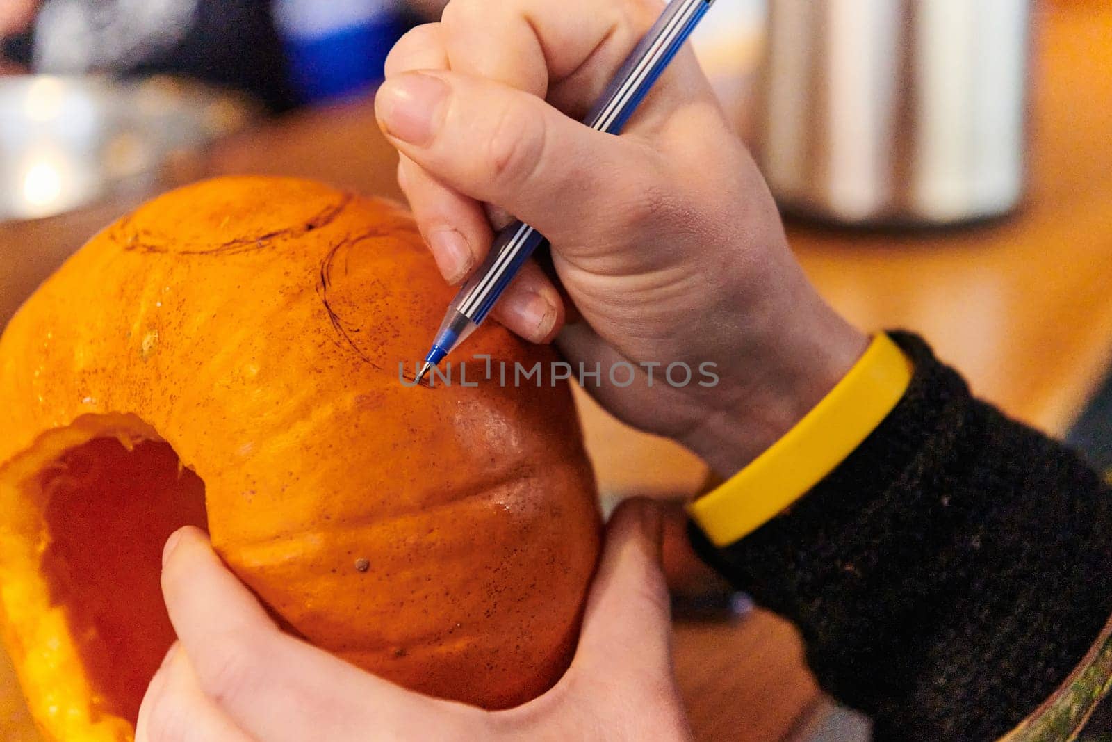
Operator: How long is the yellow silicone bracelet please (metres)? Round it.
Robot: 0.06 meters
